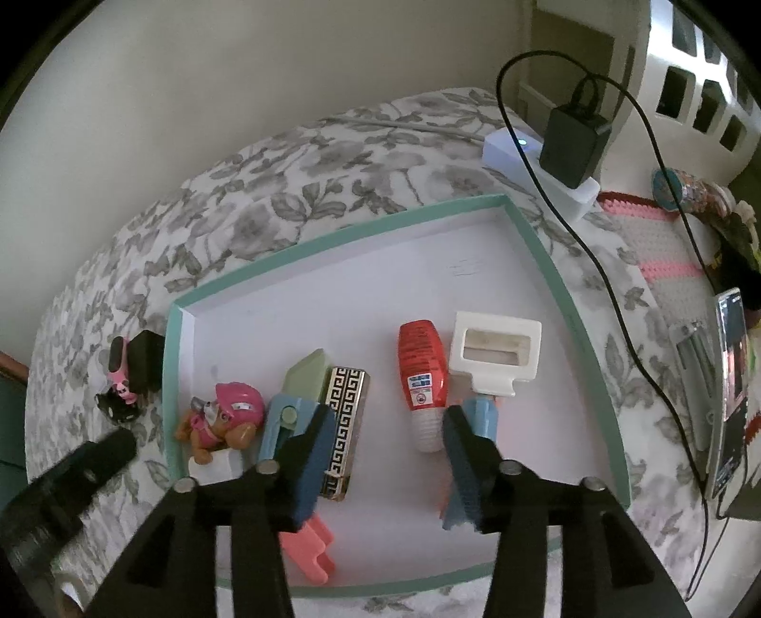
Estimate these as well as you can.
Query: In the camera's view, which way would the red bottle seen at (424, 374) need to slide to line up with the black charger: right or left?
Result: right
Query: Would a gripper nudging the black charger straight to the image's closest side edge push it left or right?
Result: right
